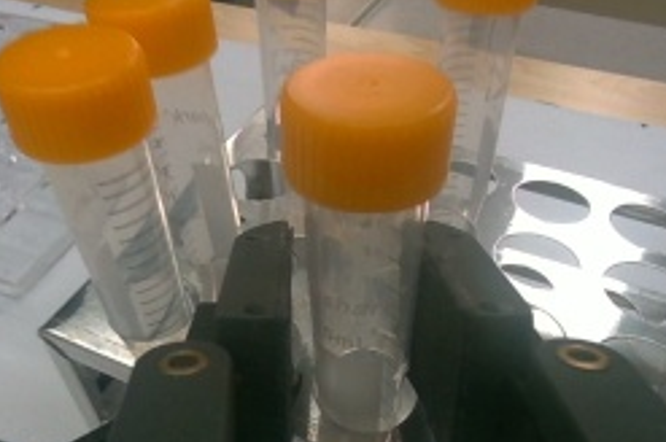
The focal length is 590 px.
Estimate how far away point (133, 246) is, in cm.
9.8
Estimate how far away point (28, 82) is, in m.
0.074
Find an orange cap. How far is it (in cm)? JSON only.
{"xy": [376, 146], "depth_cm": 5.7}
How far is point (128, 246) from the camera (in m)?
0.097
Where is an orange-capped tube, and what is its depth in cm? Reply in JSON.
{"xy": [71, 68], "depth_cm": 7.6}
